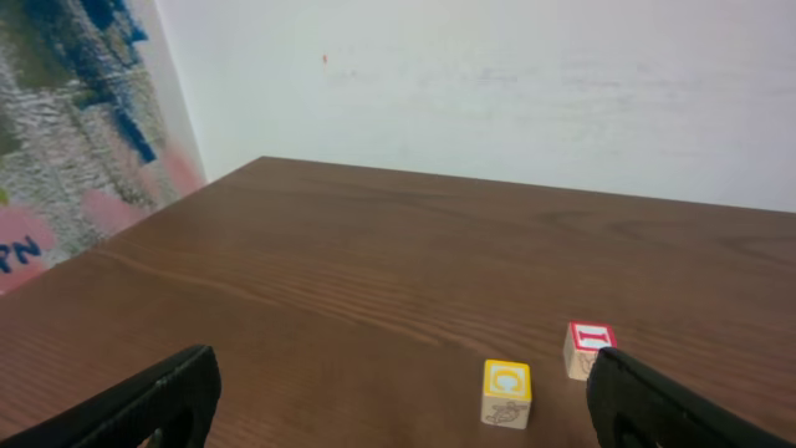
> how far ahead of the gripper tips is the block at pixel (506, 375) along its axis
127 mm
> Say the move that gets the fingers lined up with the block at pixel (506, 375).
71 mm right; 136 mm down
